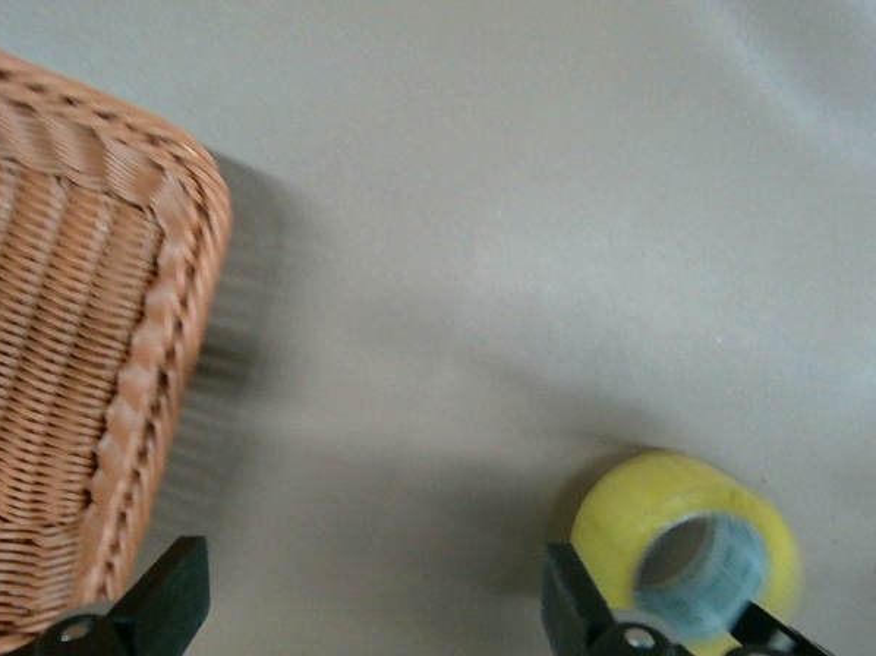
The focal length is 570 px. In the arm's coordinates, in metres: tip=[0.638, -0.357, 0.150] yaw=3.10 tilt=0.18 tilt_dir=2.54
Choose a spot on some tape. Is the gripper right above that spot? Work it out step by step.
Tape: pixel (744, 560)
Going straight down, the gripper lands at: (350, 423)
Offset right in the picture ≈ 0.222 m
Offset up in the picture ≈ -0.089 m
Picture right, in the arm's axes = (cos(yaw), sin(yaw)) = (cos(3.10), sin(3.10)) = (-0.999, 0.042)
Picture up, in the arm's axes = (-sin(yaw), cos(yaw)) = (-0.042, -0.999)
Move = offset right × picture right + offset up × picture up = 0.222 × (-0.999, 0.042) + (-0.089) × (-0.042, -0.999) = (-0.218, 0.098) m
New position = tip + move = (0.638, -0.357) + (-0.218, 0.098) = (0.420, -0.259) m
Length of the move = √((-0.218)² + 0.098²) = 0.239 m
Lined up (within 0.02 m)? 0.239 ≥ 0.02, so no
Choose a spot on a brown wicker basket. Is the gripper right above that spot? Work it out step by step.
Brown wicker basket: pixel (87, 213)
Going straight down, the gripper lands at: (350, 423)
Offset right in the picture ≈ -0.119 m
Offset up in the picture ≈ 0.113 m
Picture right, in the arm's axes = (cos(yaw), sin(yaw)) = (cos(3.10), sin(3.10)) = (-0.999, 0.042)
Picture up, in the arm's axes = (-sin(yaw), cos(yaw)) = (-0.042, -0.999)
Move = offset right × picture right + offset up × picture up = -0.119 × (-0.999, 0.042) + 0.113 × (-0.042, -0.999) = (0.114, -0.118) m
New position = tip + move = (0.638, -0.357) + (0.114, -0.118) = (0.752, -0.475) m
Length of the move = √(0.114² + (-0.118)²) = 0.164 m
Lined up (within 0.02 m)? 0.164 ≥ 0.02, so no
